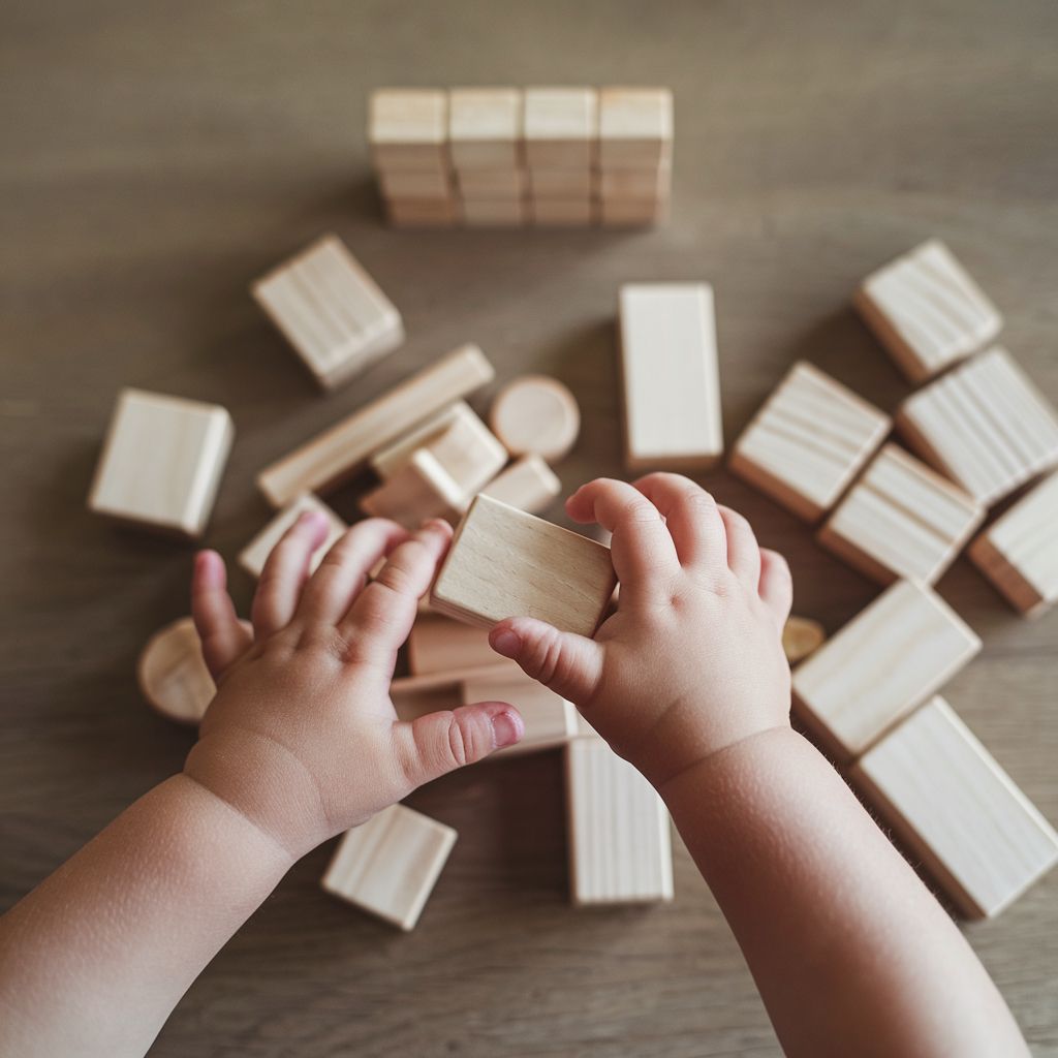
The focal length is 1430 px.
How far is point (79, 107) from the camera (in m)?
0.590
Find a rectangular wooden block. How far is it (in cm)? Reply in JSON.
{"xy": [523, 571], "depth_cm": 42.1}
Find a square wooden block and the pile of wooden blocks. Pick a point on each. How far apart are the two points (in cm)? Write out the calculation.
Square wooden block: at (808, 441), depth ≈ 53.0 cm
Pile of wooden blocks: at (522, 155), depth ≈ 53.7 cm
Difference in the image plane ≈ 15.1 cm
Depth difference = 53.7 - 53.0 = 0.7 cm
Straight-line distance = √(difference in the image plane² + depth difference²) = √(15.1² + 0.7²) = 15.1 cm
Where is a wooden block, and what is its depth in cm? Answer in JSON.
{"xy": [373, 428], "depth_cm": 53.1}
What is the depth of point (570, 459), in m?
0.542
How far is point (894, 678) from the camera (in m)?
0.506
